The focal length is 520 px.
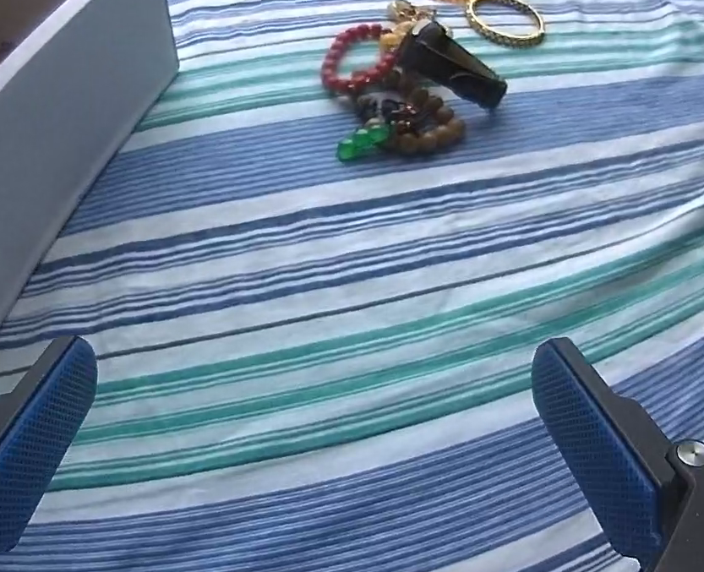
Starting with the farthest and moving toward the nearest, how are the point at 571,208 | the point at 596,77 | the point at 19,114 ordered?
the point at 596,77
the point at 571,208
the point at 19,114

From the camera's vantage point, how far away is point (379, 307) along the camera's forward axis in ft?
0.838

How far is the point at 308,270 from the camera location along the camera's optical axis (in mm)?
261

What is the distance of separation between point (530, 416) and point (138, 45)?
0.948 ft

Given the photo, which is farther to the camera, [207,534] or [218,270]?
[218,270]

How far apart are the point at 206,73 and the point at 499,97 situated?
0.195 meters

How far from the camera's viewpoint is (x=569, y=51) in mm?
360

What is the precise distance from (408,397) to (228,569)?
0.362 feet

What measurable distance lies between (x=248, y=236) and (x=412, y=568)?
18.1cm

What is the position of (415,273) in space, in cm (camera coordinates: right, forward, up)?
(3.2, 26.5, 0.6)

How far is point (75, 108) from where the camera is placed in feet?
0.757

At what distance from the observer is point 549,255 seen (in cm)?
27.5

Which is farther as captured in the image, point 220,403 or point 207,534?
point 220,403

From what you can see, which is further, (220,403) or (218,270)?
(218,270)

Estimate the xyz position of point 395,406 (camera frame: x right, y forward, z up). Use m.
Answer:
(0.020, 0.233, -0.055)

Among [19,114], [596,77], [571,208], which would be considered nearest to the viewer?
[19,114]

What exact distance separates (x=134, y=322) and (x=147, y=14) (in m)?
0.175

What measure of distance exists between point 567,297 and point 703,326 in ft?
0.316

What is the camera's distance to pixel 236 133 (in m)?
0.298

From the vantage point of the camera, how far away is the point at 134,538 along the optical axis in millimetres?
193

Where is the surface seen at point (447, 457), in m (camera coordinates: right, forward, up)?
(0.043, 0.223, -0.077)

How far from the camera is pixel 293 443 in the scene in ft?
0.729

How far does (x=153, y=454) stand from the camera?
214 millimetres
